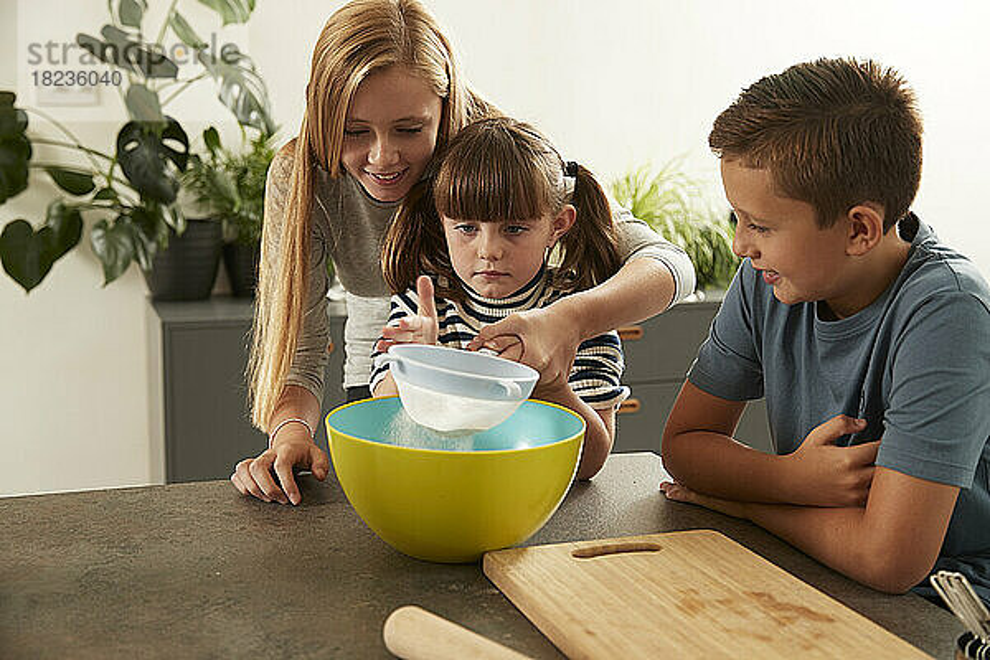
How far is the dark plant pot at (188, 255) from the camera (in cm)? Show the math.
Edge pixels: (187, 219), (187, 302)
Physical span ≈ 24.3 cm
Span in the image = 302 - 219 = 83 px
Focal length ≈ 1120 px
Depth = focal length × physical span / span in the image = 1120 × 24.3 / 83 = 327.9 cm
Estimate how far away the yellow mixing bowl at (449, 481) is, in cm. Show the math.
Edge pixels: (328, 447), (582, 452)
Physical span ≈ 24.9 cm
Span in the image = √((582 - 328)² + (452 - 447)²) = 254 px
Depth = focal length × physical span / span in the image = 1120 × 24.9 / 254 = 109.8 cm
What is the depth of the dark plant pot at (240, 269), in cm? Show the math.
Edge pixels: (238, 240), (238, 298)
Physical span ≈ 17.3 cm
Span in the image = 298 - 240 = 58 px
Depth = focal length × physical span / span in the image = 1120 × 17.3 / 58 = 334.1 cm
